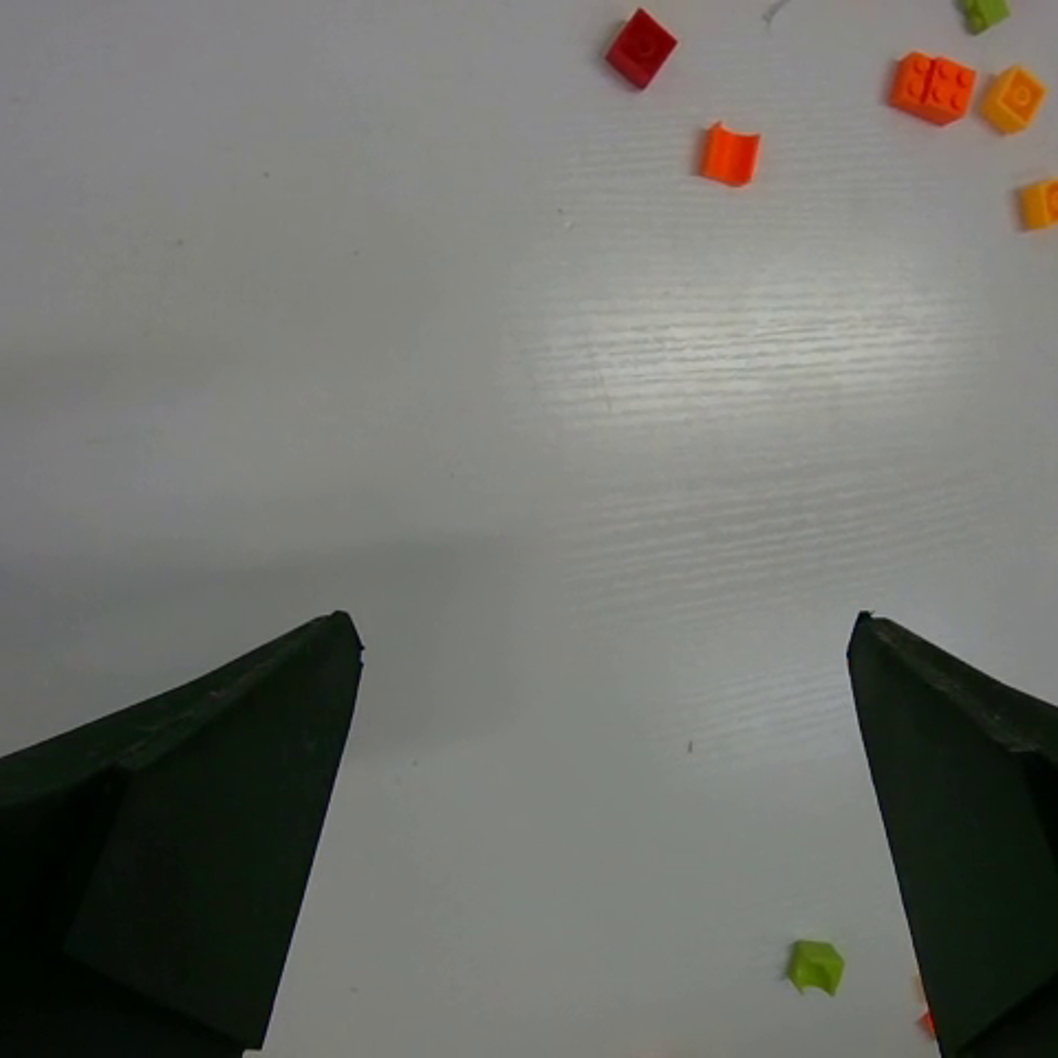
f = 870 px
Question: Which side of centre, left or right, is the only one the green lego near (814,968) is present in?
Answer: right

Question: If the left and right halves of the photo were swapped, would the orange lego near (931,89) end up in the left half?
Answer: yes

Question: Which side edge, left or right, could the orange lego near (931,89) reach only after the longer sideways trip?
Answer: left

